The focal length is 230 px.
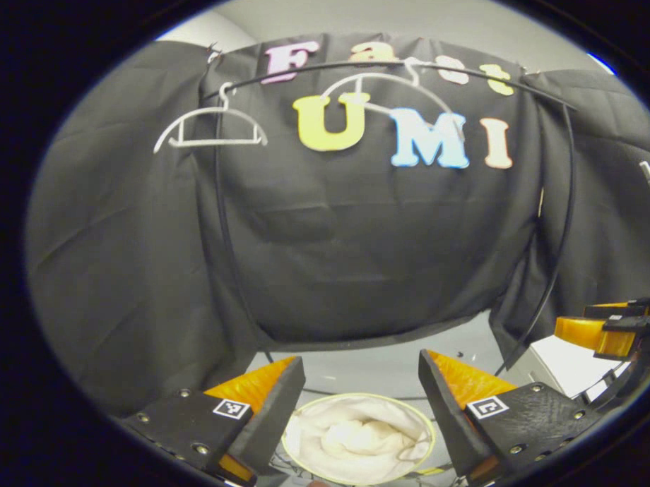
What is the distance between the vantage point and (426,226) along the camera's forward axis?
0.950m

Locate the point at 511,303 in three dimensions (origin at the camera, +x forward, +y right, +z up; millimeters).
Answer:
(1012, 1161, -428)

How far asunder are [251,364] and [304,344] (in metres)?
0.383

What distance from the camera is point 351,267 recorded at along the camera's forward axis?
1.047 m

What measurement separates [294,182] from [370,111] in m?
0.490

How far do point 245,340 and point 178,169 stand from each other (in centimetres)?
113.6

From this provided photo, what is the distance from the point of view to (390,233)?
3.211ft

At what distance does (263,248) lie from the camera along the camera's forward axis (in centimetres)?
106.0

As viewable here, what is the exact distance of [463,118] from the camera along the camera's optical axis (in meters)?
0.749

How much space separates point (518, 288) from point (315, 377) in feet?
4.437

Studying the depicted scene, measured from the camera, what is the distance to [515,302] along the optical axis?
0.986m

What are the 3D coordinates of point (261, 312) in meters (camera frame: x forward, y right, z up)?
(1.212, -0.375, -0.441)

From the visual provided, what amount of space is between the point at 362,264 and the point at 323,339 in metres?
0.602

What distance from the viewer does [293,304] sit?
1160mm

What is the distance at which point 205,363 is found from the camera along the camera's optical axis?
87.2cm

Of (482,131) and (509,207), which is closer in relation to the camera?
(482,131)

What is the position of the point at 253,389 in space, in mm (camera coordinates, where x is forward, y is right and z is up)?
(88, -40, -83)

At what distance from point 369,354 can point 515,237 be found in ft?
3.681

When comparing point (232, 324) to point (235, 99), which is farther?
point (232, 324)

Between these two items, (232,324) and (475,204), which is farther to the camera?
(232,324)

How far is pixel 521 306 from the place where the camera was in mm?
919
